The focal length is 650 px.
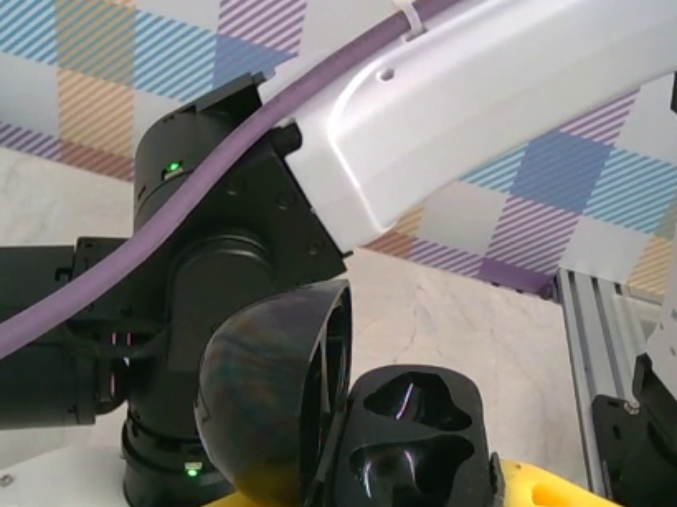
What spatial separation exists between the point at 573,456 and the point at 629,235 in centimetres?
31.4

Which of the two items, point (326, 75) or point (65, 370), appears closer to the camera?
point (326, 75)

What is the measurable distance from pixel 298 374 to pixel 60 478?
0.286 meters

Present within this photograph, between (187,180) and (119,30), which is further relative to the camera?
(119,30)

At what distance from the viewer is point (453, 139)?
0.736 feet

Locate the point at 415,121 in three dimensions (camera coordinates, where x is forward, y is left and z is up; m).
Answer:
(0.217, -0.026, 0.044)

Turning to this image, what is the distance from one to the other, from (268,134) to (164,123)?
0.060m

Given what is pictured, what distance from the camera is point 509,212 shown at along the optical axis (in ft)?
2.432

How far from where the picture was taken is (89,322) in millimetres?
236

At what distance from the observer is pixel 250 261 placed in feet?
0.691

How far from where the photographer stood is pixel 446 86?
21.4 centimetres

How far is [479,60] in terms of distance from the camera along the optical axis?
211 millimetres

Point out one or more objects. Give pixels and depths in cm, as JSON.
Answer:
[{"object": "black charging case", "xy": [408, 484], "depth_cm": 7.8}]

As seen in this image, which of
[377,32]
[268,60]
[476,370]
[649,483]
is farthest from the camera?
[268,60]

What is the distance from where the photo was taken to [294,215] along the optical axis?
0.219 metres

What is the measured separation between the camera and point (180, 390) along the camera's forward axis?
0.266 metres

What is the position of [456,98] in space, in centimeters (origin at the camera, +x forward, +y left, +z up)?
(21.7, -4.0, 5.2)

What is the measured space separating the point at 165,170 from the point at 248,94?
0.044m
